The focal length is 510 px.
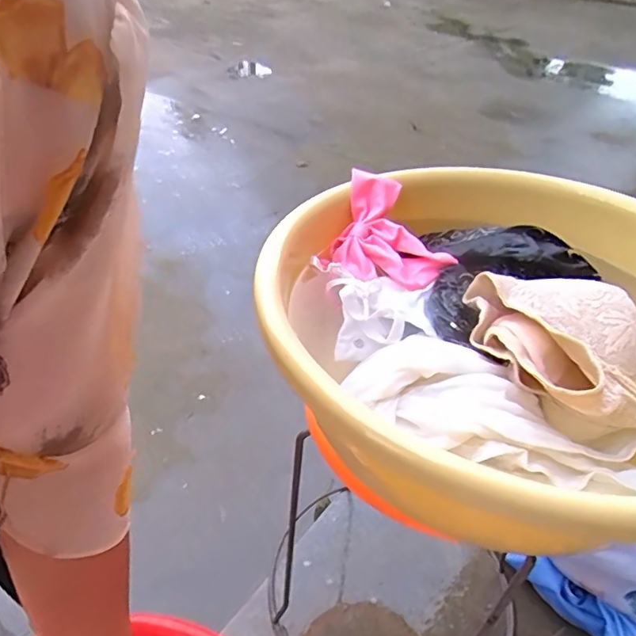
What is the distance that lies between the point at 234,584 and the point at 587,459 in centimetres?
113.9

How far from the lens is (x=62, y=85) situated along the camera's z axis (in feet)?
0.678

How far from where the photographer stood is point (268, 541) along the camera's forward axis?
124.7 centimetres

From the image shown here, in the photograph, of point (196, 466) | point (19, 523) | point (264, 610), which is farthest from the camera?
point (196, 466)

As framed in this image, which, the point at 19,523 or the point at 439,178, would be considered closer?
the point at 19,523

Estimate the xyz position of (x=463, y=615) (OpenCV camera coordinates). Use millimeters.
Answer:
(205, 420, 709)

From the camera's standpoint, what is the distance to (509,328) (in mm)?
369

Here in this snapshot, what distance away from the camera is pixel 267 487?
4.268 ft

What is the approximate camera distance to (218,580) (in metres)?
1.243

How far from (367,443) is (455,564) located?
0.606m

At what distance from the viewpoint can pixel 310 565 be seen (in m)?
0.757

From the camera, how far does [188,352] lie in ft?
5.313

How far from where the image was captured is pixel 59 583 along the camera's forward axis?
1.200 ft

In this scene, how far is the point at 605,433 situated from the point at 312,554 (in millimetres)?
554

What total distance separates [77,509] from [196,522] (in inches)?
41.49

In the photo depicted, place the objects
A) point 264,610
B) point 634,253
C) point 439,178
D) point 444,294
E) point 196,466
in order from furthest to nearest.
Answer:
1. point 196,466
2. point 264,610
3. point 439,178
4. point 634,253
5. point 444,294

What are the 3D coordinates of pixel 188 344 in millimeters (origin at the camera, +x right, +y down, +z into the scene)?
(-419, 89, 1645)

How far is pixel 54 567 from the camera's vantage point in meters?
0.365

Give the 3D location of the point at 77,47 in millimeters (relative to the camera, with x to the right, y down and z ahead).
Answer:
(-97, -108, 207)

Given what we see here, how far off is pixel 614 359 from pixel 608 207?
0.608ft

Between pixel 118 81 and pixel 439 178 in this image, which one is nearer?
pixel 118 81

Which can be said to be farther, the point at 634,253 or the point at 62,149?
the point at 634,253

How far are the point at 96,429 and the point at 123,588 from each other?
14.4cm
